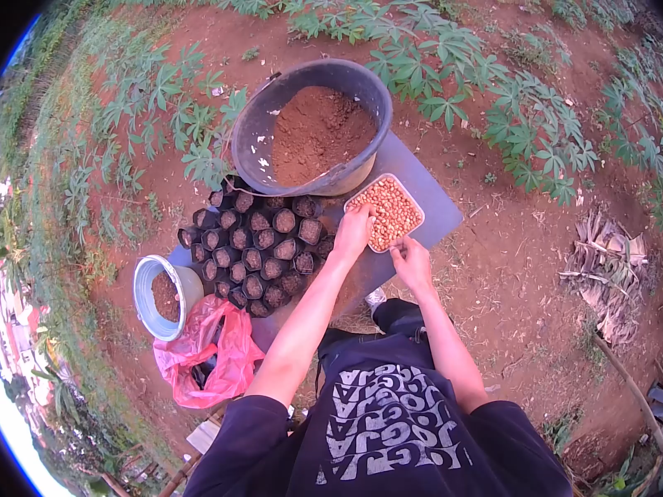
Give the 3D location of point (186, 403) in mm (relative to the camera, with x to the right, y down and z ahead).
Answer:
(-501, 511, 637)

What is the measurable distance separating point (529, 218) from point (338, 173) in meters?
1.409

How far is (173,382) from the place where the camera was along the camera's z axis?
2.125 feet

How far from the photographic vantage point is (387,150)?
62.6 cm

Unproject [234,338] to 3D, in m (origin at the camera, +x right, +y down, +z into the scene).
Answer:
(-0.287, 0.260, 0.678)

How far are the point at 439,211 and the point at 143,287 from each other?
914mm

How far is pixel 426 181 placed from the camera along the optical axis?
23.25 inches

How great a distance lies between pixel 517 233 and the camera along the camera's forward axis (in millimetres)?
1212

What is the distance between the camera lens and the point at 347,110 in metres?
0.540

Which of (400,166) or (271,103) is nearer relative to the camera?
(271,103)

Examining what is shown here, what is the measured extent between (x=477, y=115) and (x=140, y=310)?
1.883 m

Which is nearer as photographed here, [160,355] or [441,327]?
[441,327]

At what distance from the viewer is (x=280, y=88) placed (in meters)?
0.475

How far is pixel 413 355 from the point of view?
442 mm

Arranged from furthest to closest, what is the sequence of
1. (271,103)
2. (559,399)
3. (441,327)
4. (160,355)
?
(559,399) → (160,355) → (271,103) → (441,327)

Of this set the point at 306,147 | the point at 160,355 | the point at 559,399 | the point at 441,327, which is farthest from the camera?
the point at 559,399

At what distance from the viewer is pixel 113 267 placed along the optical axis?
1.762 metres

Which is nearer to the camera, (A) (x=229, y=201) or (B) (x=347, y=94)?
(B) (x=347, y=94)

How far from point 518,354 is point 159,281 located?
1.996 meters

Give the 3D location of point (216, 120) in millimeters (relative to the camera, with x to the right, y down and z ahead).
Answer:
(-824, -900, 1507)

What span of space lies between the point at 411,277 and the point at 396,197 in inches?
8.35

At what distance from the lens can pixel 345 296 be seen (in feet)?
2.111

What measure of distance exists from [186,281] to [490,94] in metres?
1.852
